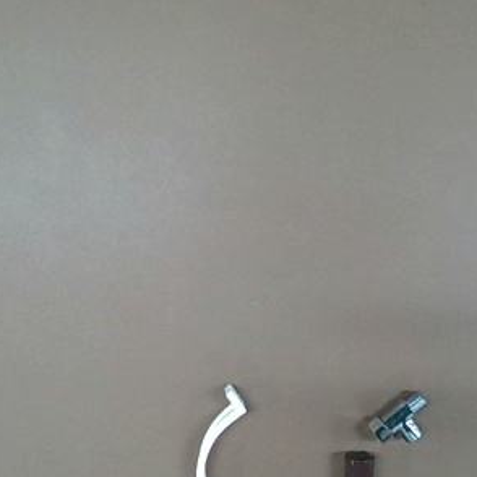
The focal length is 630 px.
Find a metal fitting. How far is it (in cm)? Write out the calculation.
Location: (396, 422)
Opposite edges: (392, 406), (416, 441)
Span in pixels = sqrt((416 - 392)**2 + (441 - 406)**2) = 42 px
Actual span ~ 4.1 cm
Distance = focal length * actual span / span in pixels = 630 * 4.1 / 42 = 61.5 cm
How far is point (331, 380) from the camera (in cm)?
62.0
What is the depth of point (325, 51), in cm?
58.3
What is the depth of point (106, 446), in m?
0.625
